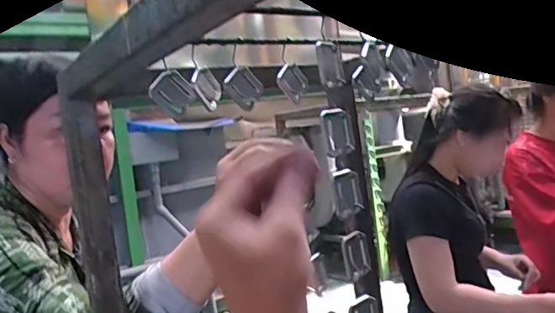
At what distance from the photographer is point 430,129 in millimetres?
1306

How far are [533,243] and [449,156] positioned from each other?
0.437 m

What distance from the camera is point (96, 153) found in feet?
1.704

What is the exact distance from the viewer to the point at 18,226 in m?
0.709

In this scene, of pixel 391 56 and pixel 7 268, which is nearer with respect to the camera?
pixel 391 56

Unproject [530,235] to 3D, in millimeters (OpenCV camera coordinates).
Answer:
(730, 227, 1447)

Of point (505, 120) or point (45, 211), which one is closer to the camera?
point (45, 211)

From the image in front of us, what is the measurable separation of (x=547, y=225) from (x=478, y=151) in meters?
0.353

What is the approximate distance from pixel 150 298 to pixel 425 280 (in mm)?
770

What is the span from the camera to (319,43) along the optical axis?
408 millimetres

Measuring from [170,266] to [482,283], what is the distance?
1.044 meters

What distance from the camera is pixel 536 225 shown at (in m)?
1.406

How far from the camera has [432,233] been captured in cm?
119.4

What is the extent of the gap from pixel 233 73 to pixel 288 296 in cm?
26.7

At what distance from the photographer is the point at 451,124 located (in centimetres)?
124.2

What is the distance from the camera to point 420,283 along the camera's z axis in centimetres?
117.3

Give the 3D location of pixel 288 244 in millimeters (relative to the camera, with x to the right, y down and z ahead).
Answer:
(6, 50, 287)

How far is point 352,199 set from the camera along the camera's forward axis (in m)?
0.437

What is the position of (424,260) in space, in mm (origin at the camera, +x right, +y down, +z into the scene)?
(340, 241, 1160)

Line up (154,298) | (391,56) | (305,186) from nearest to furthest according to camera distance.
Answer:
1. (305,186)
2. (391,56)
3. (154,298)

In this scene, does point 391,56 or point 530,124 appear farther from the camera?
point 530,124

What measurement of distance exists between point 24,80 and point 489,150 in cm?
100.7

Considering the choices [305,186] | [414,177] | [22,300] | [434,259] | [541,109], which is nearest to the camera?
[305,186]
